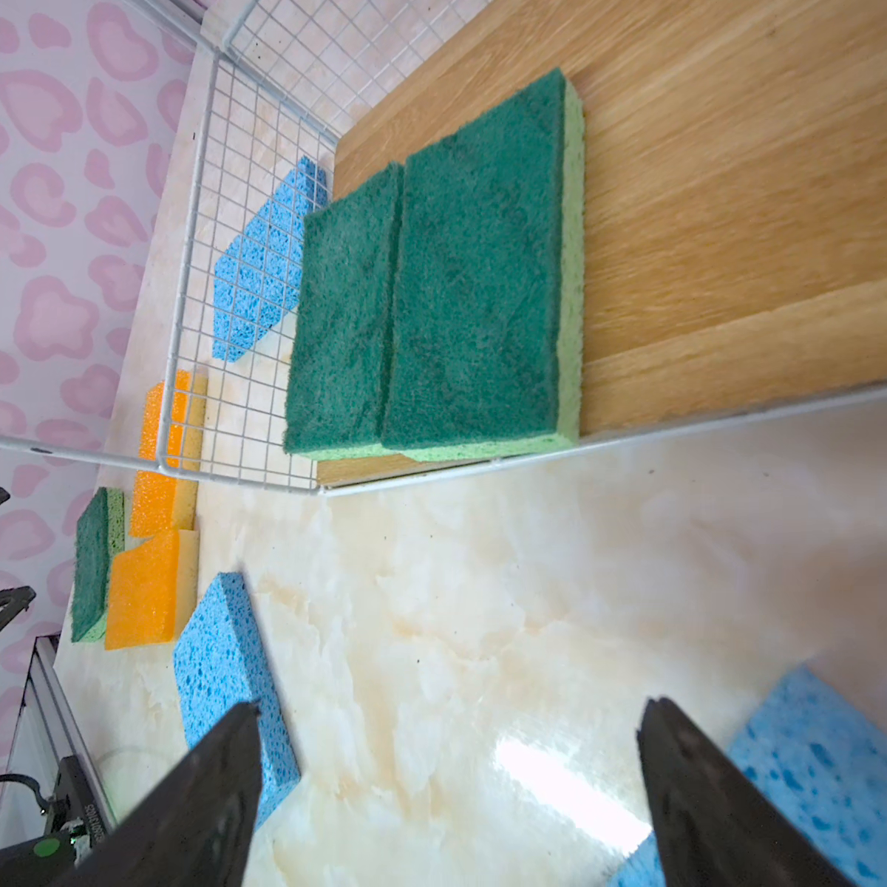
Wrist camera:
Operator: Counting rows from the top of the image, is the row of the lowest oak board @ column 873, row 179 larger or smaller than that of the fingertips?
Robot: Smaller.
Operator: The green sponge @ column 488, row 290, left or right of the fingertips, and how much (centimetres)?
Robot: 1.6 cm right.
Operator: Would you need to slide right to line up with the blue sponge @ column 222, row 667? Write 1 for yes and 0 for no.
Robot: 0
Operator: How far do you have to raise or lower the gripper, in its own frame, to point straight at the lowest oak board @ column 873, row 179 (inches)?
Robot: 3.4 in up.
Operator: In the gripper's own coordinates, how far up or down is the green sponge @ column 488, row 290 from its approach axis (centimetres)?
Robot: 5.6 cm up.
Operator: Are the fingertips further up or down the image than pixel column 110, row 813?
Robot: Up.
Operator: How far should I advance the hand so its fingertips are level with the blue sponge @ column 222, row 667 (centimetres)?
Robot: 13.5 cm.
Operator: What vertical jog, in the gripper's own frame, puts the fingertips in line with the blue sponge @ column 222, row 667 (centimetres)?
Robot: 14.0 cm down.
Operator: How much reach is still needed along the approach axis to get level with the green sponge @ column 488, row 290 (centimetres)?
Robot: 10.7 cm.
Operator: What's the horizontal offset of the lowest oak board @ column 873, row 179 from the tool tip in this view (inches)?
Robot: 4.0 in right.
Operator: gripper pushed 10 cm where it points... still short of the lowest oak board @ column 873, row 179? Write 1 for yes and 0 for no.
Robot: 0
